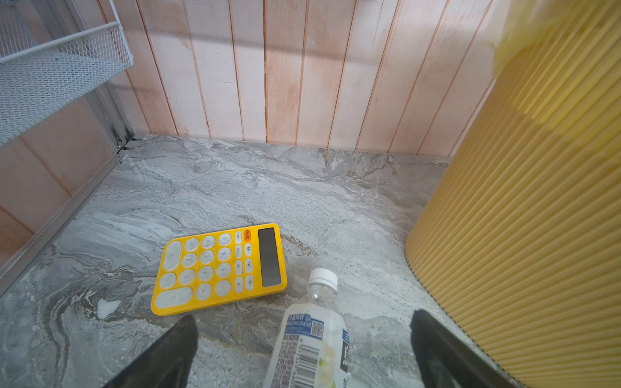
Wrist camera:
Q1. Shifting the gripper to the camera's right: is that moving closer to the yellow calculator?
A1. no

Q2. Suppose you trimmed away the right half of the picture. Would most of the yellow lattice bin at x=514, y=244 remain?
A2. no

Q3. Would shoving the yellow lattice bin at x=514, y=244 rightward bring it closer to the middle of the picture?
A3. no

